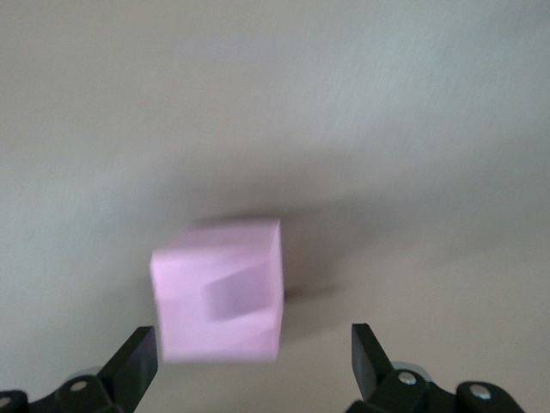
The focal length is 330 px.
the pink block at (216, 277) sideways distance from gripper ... 2 cm to the left
